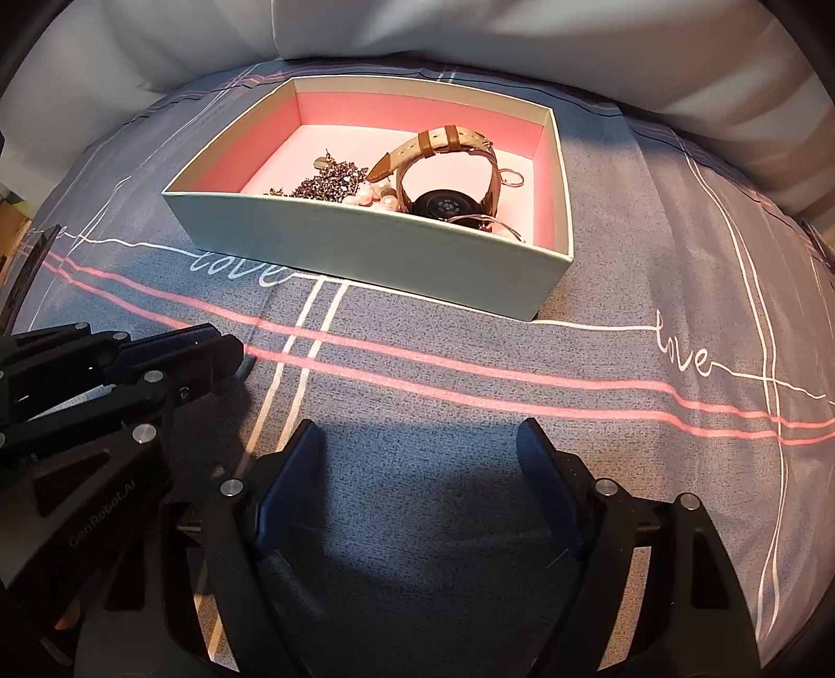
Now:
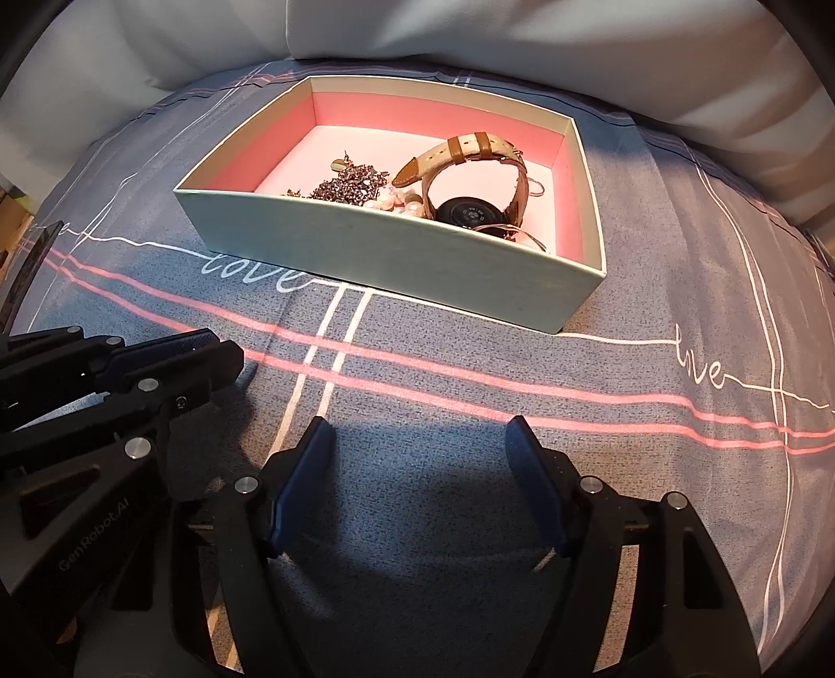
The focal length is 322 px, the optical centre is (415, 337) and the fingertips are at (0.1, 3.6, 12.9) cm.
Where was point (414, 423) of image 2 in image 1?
[386, 408]
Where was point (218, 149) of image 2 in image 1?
[205, 151]
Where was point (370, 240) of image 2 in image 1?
[346, 234]
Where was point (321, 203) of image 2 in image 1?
[298, 201]
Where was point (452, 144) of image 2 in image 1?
[422, 138]
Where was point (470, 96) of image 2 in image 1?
[450, 91]
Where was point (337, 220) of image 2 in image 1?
[314, 216]
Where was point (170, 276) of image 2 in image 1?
[161, 275]
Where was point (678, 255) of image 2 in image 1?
[661, 242]
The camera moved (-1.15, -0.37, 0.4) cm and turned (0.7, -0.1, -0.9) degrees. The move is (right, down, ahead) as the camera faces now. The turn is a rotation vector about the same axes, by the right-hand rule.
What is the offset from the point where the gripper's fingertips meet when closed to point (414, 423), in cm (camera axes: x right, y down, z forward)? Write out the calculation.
Same point in image 1: (386, 408)
Lens distortion: small
With the camera's turn undone = (386, 408) rotated by (-0.7, 0.1, 0.9) degrees = (385, 412)
Shift in x = 385 - 414 = -29 px
Pixels from centre = 385 - 415 = -30 px
Depth = (focal length × move right - pixels from centre × move ahead) / shift = (322 × (-1.15) - (-30) × 0.4) / (-29) = (-370.3 - (-12)) / (-29) = -358.3 / (-29) = 12.4 cm
Right of the camera = (x - centre x) × depth / focal length = (414 - 415) × 12.4 / 322 = 0.0 cm
Down from the camera = (y - centre y) × depth / focal length = (423 - 337) × 12.4 / 322 = 3.3 cm
From the fingertips = (right, down, depth) - fingertips = (0.0, 3.3, 12.4) - (0.1, 3.6, 12.9) = (-0.1, -0.3, -0.5) cm
If I closed now, would that point be between the fingertips? yes
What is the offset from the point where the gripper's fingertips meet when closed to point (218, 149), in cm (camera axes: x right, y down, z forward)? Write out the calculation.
Same point in image 1: (205, 151)
Lens distortion: too large to triangulate
Depth ≈ 13.2 cm
Right of the camera ≈ -11.0 cm
Down from the camera ≈ -10.5 cm
From the fingertips = (right, down, depth) - fingertips = (-11.0, -10.5, 13.2) - (0.1, 3.6, 12.9) = (-11.1, -14.1, 0.3) cm
If I closed now, would that point be between the fingertips? no
